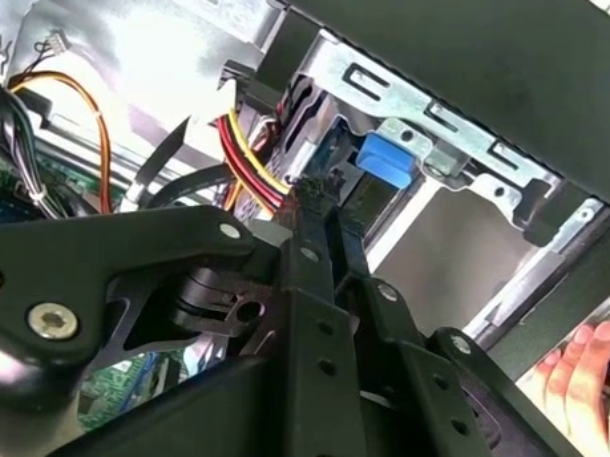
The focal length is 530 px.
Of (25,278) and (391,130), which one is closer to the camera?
(25,278)

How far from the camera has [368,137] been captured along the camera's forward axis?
16.0 centimetres

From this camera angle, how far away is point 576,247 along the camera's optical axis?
0.165 metres

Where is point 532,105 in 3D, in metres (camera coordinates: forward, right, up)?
(0.140, 0.058, 0.031)

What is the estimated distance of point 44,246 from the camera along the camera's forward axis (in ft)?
0.260

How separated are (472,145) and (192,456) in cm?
11.6

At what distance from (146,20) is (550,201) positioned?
225 mm

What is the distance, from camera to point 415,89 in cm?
14.0

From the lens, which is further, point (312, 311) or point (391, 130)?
point (391, 130)

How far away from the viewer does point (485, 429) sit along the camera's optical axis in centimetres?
10.6

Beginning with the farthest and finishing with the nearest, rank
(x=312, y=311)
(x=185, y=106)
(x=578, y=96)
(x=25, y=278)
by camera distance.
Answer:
(x=185, y=106) → (x=578, y=96) → (x=312, y=311) → (x=25, y=278)

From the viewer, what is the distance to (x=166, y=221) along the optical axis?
104 millimetres

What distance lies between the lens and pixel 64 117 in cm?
30.1

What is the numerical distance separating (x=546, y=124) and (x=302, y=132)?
0.078 meters

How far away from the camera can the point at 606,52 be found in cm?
13.5

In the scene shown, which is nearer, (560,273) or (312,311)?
(312,311)

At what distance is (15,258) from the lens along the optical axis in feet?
0.242

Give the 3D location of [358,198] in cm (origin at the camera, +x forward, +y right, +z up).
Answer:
(17.2, 1.7, 0.9)

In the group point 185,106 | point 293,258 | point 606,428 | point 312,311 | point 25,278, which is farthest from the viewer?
point 606,428

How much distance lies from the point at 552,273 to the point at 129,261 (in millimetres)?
136

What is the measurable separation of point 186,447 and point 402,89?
106 mm

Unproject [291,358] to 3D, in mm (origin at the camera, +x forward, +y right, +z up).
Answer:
(80, -2, -20)

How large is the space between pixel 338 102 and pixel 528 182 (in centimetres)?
6.2
